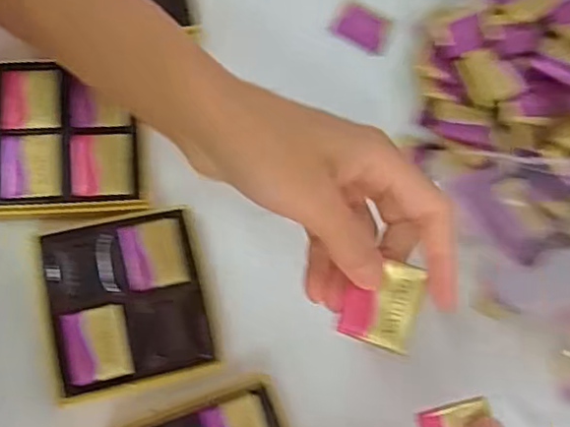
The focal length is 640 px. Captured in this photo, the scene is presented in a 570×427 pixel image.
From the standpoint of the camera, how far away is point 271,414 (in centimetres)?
36.9

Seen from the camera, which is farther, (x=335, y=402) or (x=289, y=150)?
(x=335, y=402)

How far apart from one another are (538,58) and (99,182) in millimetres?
308

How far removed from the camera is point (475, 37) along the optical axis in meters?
0.46

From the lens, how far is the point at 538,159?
1.407 ft

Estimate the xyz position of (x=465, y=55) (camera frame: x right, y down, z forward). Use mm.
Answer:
(125, -112, 464)

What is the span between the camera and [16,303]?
1.201 feet

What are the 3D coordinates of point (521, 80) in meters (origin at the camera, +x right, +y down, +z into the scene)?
(0.161, -0.093, 0.462)

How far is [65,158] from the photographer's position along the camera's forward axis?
0.37 m

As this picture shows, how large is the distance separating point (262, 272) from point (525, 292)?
0.554 ft

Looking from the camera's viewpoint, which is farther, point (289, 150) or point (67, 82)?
point (67, 82)

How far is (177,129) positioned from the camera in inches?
11.51

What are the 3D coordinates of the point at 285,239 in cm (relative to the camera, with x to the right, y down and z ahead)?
(-0.1, 1.7, 42.3)

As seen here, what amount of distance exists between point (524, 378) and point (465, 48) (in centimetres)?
22.4

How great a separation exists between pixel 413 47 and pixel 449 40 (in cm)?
2.4

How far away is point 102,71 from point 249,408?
202mm

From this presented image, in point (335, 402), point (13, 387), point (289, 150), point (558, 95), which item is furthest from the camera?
point (558, 95)

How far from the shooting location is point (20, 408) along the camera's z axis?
13.94 inches

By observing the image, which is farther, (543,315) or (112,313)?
(543,315)

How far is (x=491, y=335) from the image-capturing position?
443mm

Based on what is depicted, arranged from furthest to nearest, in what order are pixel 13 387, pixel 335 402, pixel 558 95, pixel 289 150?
1. pixel 558 95
2. pixel 335 402
3. pixel 13 387
4. pixel 289 150

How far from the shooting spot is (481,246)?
44.4 cm

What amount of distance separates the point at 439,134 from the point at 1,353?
0.31 m
